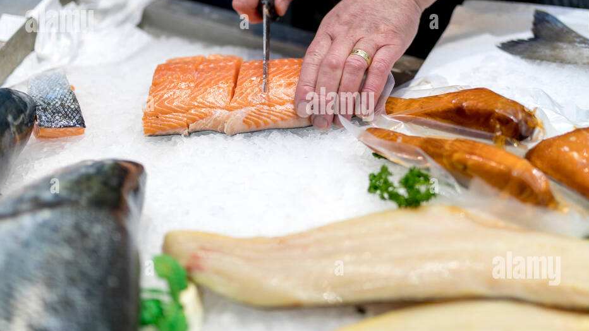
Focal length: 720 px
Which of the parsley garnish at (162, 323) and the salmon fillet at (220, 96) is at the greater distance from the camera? The salmon fillet
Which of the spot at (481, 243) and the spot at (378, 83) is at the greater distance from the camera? The spot at (378, 83)
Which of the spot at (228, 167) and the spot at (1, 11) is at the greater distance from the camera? The spot at (1, 11)
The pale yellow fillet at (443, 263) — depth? 51.6 cm
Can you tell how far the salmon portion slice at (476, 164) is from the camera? 58.3 cm
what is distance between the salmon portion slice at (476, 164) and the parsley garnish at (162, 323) 27.0 cm
